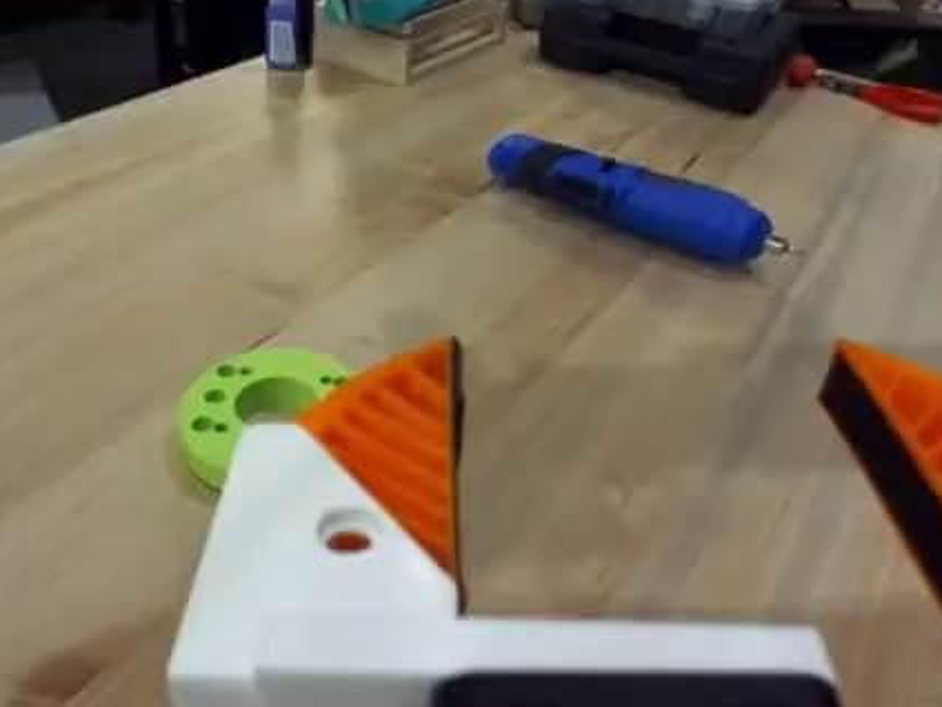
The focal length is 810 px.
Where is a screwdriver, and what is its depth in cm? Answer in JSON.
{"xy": [636, 190], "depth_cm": 55.0}
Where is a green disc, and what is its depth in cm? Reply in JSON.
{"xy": [261, 407], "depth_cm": 40.2}
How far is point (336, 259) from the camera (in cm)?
52.4
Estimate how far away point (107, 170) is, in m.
0.596
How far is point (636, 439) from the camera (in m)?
0.414
